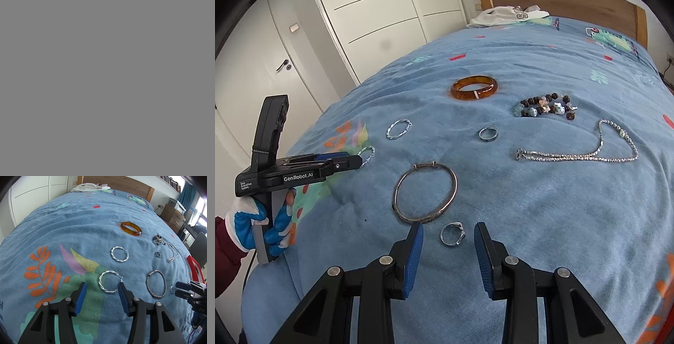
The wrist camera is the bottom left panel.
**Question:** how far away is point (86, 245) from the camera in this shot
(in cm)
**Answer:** Its depth is about 16.2cm.

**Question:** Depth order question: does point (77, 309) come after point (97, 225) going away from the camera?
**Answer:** No

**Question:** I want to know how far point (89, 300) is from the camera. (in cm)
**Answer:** That's 11.0cm.

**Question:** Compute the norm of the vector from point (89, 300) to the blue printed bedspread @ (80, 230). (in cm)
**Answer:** Estimated: 16.0cm.

